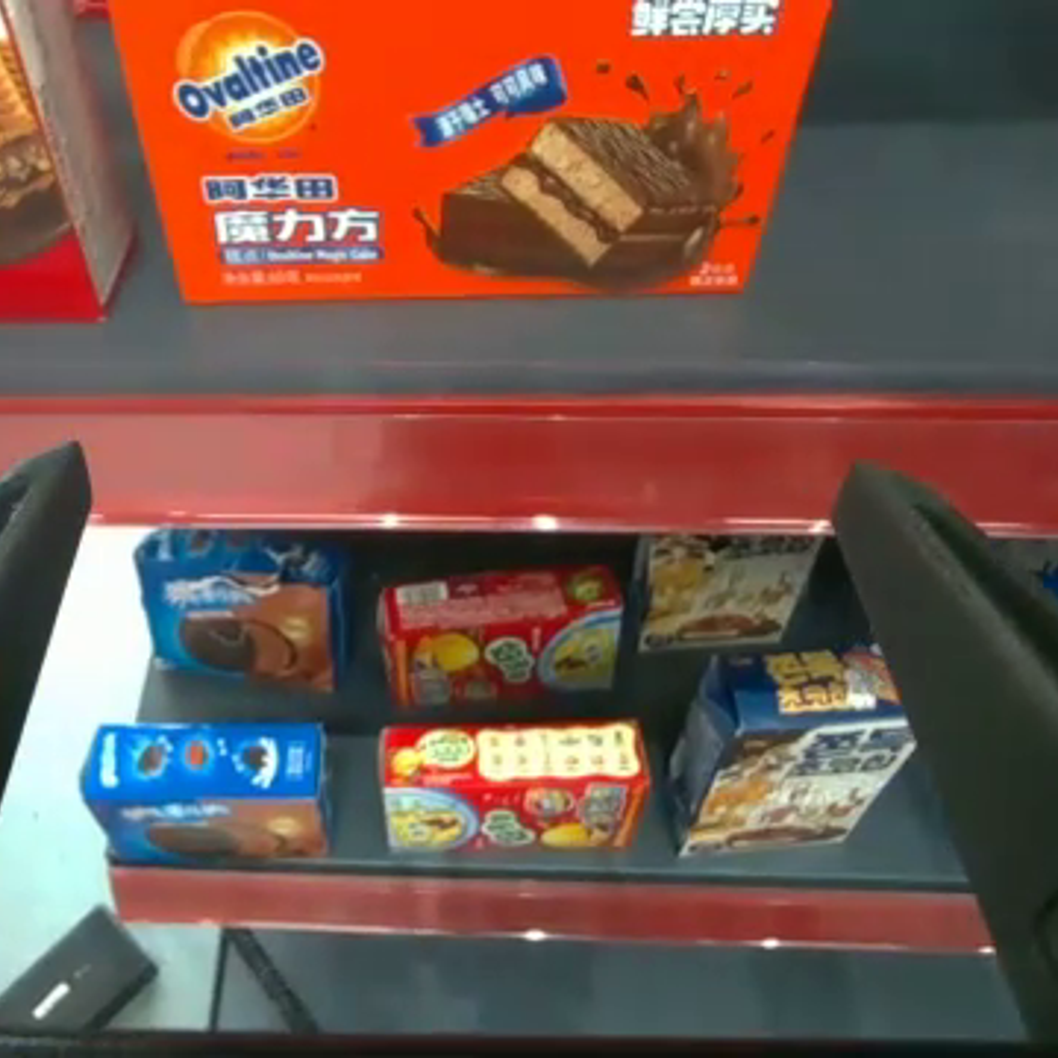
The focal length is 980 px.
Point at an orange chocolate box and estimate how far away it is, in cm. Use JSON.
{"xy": [492, 783], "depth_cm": 53.9}
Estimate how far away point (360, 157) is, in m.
0.253
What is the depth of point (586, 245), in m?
0.273
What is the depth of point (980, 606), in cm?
9.8
